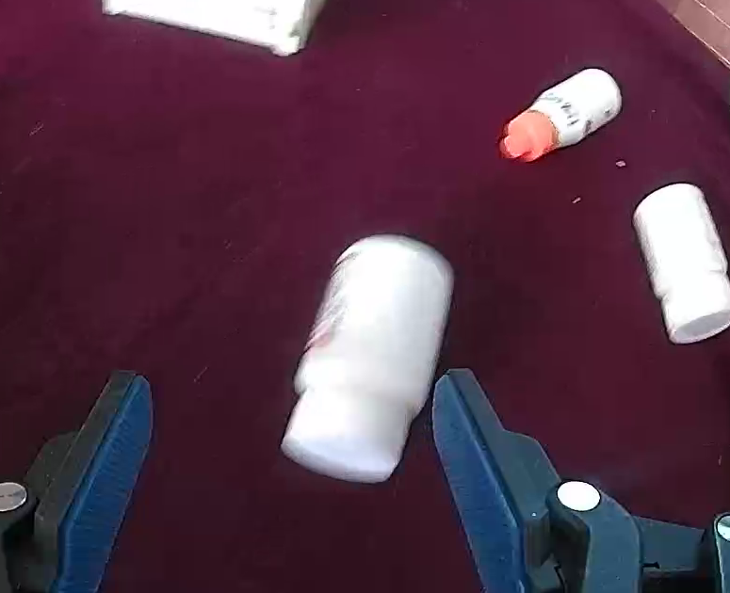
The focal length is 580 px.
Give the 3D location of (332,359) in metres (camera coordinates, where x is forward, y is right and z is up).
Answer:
(0.147, -0.008, -0.016)

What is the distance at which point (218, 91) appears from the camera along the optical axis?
0.722ft

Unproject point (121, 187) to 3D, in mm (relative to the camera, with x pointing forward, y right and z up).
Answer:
(188, -85, 38)

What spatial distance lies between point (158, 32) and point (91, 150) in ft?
0.257

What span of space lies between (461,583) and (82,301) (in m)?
0.141

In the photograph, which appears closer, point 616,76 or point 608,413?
point 608,413

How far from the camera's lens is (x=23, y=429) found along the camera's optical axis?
0.462ft

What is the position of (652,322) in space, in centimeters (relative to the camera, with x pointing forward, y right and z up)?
(21.0, 11.4, -1.2)

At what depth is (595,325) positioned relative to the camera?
0.203 m

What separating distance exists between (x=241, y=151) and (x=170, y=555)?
14.3 cm

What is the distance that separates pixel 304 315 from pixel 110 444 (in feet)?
0.319

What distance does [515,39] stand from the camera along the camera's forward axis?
0.937ft

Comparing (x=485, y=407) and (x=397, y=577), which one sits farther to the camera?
(x=397, y=577)

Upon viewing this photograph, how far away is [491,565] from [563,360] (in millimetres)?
122

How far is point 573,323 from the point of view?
20.1 centimetres

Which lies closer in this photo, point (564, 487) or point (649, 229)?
point (564, 487)

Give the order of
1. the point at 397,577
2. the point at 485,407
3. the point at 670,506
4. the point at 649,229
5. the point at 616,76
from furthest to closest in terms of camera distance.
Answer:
the point at 616,76
the point at 649,229
the point at 670,506
the point at 397,577
the point at 485,407

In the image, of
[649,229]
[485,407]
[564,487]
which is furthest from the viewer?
[649,229]

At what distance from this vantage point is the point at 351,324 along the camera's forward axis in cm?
15.2

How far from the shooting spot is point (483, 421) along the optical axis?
0.326 feet

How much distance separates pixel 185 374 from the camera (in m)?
0.162

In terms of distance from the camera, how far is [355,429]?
14.1cm

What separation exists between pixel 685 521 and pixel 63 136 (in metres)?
0.270
